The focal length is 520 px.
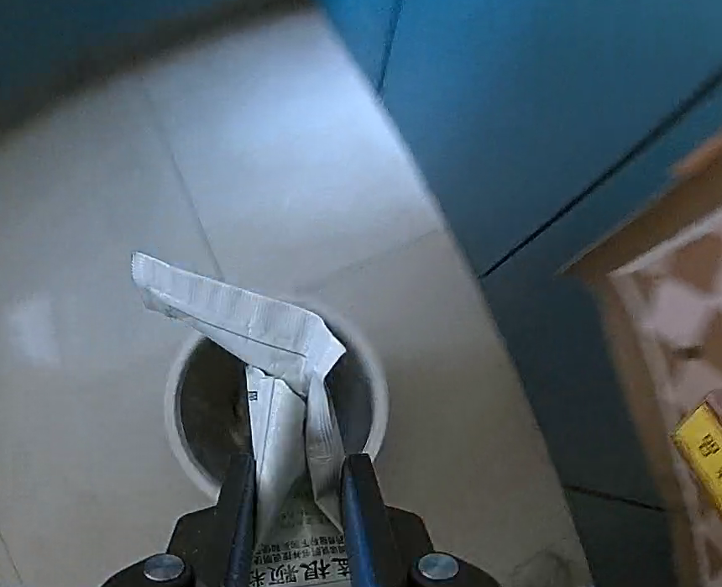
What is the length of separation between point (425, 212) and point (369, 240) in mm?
113

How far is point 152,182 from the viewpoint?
0.860 m

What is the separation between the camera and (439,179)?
2.448ft

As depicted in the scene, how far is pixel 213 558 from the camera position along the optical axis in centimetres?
7.4

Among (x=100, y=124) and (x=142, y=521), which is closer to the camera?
(x=142, y=521)

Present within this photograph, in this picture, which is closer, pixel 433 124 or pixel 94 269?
pixel 433 124

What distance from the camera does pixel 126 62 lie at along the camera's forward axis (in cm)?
85.8

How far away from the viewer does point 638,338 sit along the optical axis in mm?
381

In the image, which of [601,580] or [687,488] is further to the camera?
[601,580]

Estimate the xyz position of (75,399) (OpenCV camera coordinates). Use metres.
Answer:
(-0.489, 0.179, 0.767)

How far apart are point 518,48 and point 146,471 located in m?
0.796

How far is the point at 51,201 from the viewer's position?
0.837 meters

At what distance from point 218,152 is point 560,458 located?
0.771 meters

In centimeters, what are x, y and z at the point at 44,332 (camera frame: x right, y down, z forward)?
(-56.3, 6.4, 78.5)

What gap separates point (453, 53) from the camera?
0.539 metres

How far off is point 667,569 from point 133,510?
80.0 centimetres

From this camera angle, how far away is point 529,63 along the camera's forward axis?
0.421 meters

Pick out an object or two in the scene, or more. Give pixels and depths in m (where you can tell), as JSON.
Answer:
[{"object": "floor", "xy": [91, 201], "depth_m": 0.843}, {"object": "round bin", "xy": [376, 385], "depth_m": 0.569}, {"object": "crumpled silver sachet", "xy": [271, 385]}]
